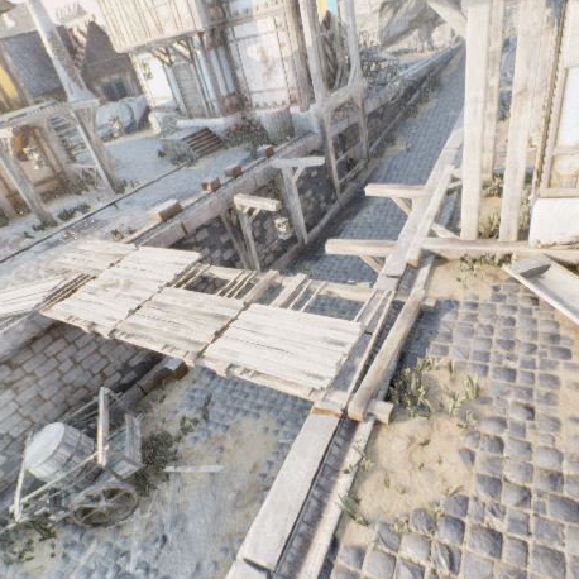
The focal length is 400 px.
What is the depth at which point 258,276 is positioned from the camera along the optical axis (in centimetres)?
761

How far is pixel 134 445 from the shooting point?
7.95 metres

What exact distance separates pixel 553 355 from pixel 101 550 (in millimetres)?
8340

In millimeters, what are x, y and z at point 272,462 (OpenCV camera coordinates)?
(-346, 3579, 8184)

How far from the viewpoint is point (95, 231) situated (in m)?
12.1

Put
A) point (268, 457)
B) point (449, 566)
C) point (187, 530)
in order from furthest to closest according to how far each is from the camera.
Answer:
point (268, 457)
point (187, 530)
point (449, 566)

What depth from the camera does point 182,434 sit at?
30.6 ft

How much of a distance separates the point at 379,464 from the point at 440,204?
5808 mm

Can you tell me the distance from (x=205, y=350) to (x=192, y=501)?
388 cm

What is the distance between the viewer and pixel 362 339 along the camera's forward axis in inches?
220

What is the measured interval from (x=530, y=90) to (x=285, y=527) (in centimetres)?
595

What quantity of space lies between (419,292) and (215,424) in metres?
5.84

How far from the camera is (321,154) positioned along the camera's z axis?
15.9 m

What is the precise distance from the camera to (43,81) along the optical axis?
1009 inches

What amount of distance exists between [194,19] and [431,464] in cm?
1636

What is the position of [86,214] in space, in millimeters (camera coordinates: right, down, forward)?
(-6638, -2427, 13545)

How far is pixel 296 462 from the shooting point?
4.26 metres

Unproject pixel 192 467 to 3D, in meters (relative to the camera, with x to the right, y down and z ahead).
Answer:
(-2.06, 3.80, 8.48)

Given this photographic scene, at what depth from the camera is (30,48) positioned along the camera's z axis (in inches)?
1026

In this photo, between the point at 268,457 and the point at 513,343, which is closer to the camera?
the point at 513,343

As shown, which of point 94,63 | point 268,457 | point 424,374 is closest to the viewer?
point 424,374

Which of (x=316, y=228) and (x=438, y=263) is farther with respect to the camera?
(x=316, y=228)

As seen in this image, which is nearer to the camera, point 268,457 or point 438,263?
point 438,263
